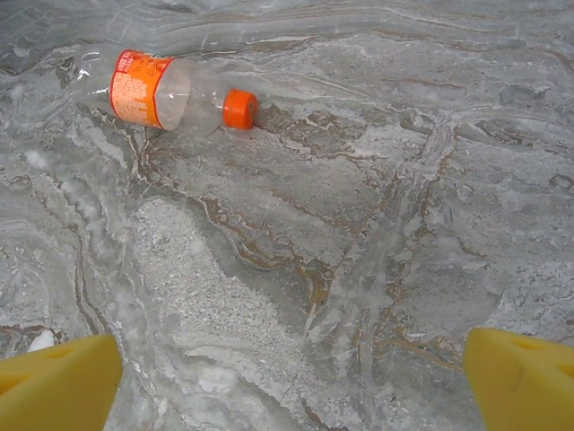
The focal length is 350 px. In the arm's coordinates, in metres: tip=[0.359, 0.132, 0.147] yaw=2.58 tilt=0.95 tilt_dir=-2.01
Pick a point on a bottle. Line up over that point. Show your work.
Bottle: pixel (174, 94)
Going straight down, the gripper lands at: (330, 379)
Error right in the image ~ -0.102 m
Error up in the image ~ 0.199 m
Image right, in the arm's axes = (cos(yaw), sin(yaw)) = (cos(2.58), sin(2.58)) = (-0.846, 0.533)
Image up, in the arm's axes = (-sin(yaw), cos(yaw)) = (-0.533, -0.846)
Move = error right * image right + error up * image up = -0.102 * (-0.846, 0.533) + 0.199 * (-0.533, -0.846) = (-0.020, -0.223) m
Goal = tip + move = (0.359, 0.132) + (-0.020, -0.223) = (0.339, -0.091) m
Length of the move = sqrt((-0.020)**2 + (-0.223)**2) = 0.224 m
Lined up before moving (within 0.02 m)? 0.224 >= 0.02, so no
